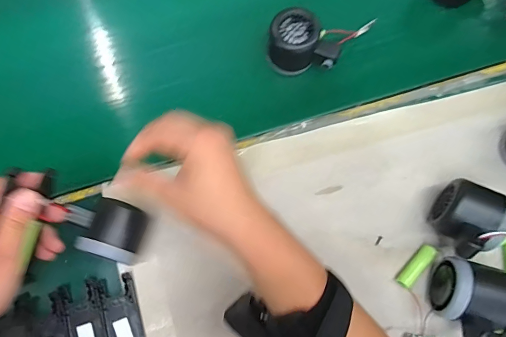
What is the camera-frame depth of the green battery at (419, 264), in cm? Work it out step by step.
Edges: (434, 246), (400, 285)
True span parallel to the image plane ≈ 5.3 cm
Span in pixels = √((434 − 400)² + (285 − 246)²) = 52 px
Focal length ≈ 380 px
Depth = focal length × true span / span in pixels = 380 × 5.3 / 52 = 38.7 cm
